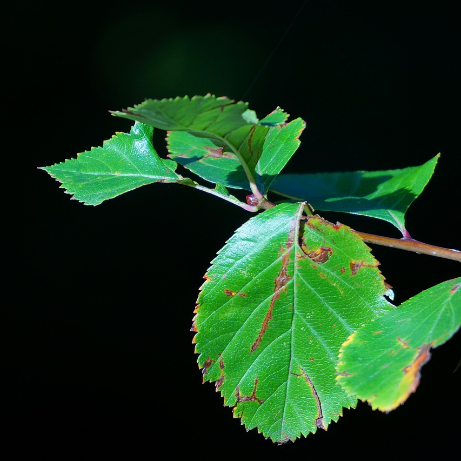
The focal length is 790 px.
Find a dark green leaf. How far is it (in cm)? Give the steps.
Position in the image: (361, 190)
Endpoints: (274, 190), (422, 190)
Span in pixels = 422 - 274 = 148 px
True span ≈ 4.0 cm
Distance from the camera = focal length × true span / span in pixels = 790 × 4.0 / 148 = 21.4 cm
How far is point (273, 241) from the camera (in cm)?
17.8
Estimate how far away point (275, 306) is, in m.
0.177
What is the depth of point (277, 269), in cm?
17.8
